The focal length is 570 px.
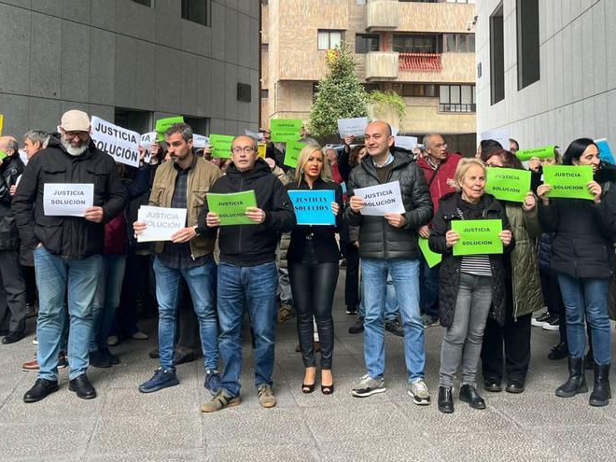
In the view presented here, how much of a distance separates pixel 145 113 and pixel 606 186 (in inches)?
489

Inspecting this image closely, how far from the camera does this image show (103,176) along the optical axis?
503cm

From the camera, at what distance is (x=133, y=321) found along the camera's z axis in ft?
22.8

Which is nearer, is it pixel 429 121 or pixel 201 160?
pixel 201 160

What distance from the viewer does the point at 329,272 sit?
508 centimetres

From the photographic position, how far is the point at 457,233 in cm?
472

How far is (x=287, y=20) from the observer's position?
3817 cm

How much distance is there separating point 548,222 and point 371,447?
252 centimetres

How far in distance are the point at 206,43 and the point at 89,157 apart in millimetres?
12949

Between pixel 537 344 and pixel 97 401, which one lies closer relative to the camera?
pixel 97 401

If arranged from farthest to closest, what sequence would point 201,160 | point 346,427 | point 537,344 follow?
point 537,344 → point 201,160 → point 346,427

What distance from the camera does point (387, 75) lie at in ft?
128

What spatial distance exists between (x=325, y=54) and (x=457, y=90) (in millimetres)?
10000

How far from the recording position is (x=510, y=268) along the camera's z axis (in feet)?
16.8

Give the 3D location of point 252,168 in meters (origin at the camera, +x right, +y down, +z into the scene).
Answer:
(-0.48, -0.54, 4.90)

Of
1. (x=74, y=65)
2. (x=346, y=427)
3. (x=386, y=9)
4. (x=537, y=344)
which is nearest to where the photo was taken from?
(x=346, y=427)

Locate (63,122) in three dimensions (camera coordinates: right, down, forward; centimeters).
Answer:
(-212, -94, 482)

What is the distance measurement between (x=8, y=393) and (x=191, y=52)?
13131 mm

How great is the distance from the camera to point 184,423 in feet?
14.5

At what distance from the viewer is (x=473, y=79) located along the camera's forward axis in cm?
4094

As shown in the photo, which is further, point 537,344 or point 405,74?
point 405,74

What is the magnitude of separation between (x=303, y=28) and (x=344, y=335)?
3470 centimetres

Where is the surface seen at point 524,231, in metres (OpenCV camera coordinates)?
(1.90, 0.00, 5.15)
